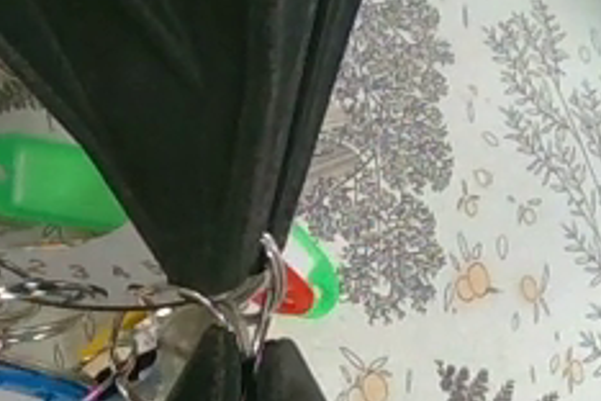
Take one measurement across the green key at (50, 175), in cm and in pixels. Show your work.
Real size ≈ 1.9 cm
Edges: (43, 222), (56, 143)
Size in pixels = √((56 - 43)² + (222 - 143)²) = 80 px
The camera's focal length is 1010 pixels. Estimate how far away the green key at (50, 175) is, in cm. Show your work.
Distance from the camera = focal length · real size / size in pixels = 1010 · 1.9 / 80 = 24.0 cm
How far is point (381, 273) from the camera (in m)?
0.308
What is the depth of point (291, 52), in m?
0.123
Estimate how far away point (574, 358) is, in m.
0.346
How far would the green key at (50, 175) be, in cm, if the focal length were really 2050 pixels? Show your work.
Distance from the camera = focal length · real size / size in pixels = 2050 · 1.9 / 80 = 48.7 cm
